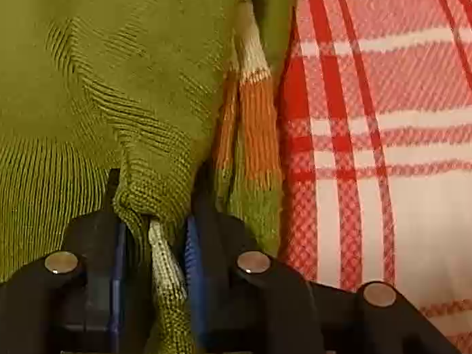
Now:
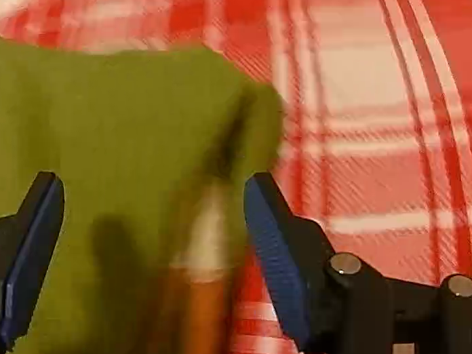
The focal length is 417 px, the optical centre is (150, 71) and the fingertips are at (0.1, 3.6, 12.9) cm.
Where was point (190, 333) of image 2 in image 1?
[252, 135]
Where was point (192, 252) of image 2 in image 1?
[240, 57]
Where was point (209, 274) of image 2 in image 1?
[261, 72]
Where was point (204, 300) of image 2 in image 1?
[260, 98]
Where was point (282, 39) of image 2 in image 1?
out of view
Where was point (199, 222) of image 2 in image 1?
[241, 34]
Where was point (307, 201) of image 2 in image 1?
[330, 28]
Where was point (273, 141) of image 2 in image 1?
out of view
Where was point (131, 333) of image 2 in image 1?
[199, 149]
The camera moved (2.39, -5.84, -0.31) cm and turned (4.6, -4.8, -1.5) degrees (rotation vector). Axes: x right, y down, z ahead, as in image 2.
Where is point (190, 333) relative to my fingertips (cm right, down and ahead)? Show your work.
Same point in image 1: (252, 135)
Lens distortion: too large to triangulate
Depth: about 13.1 cm
Right of the camera: about 1.5 cm
Down from the camera: about 9.7 cm
From the fingertips = (right, down, depth) - fingertips = (1.5, 9.7, 13.1) - (0.1, 3.6, 12.9) = (1.4, 6.1, 0.2) cm
Is that point where the fingertips would close? no
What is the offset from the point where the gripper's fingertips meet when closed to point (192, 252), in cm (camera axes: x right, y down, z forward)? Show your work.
Same point in image 1: (240, 57)
Lens distortion: too large to triangulate
Depth: about 15.2 cm
Right of the camera: about 1.6 cm
Down from the camera: about 7.1 cm
From the fingertips = (right, down, depth) - fingertips = (1.6, 7.1, 15.2) - (0.1, 3.6, 12.9) = (1.5, 3.5, 2.3) cm
Is that point where the fingertips would close? no
